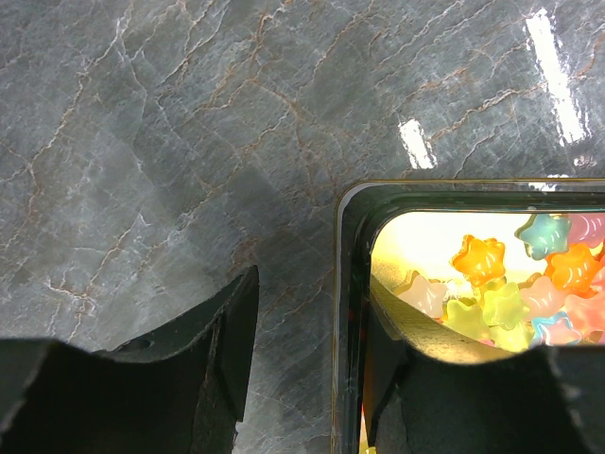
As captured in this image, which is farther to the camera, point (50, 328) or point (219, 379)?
point (50, 328)

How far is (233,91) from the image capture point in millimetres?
140

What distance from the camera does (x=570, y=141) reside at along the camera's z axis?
6.06 inches

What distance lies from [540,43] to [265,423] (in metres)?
0.203

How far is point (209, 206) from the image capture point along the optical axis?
0.149 meters

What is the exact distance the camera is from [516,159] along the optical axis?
154 millimetres

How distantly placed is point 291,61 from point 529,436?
135 millimetres

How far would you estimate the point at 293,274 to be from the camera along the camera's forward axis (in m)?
0.159

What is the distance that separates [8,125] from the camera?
0.136 meters

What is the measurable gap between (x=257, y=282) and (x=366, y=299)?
0.153 ft

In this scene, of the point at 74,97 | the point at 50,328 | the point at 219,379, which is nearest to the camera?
the point at 219,379

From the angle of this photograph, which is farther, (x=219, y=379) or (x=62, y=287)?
(x=62, y=287)

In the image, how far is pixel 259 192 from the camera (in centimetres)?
15.0

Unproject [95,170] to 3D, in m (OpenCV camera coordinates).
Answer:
(-0.082, -0.022, 0.143)

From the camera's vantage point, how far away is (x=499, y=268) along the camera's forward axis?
156 millimetres

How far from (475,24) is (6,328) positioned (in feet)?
0.746

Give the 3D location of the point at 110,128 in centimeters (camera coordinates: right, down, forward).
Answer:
(-7.5, -3.8, 13.9)
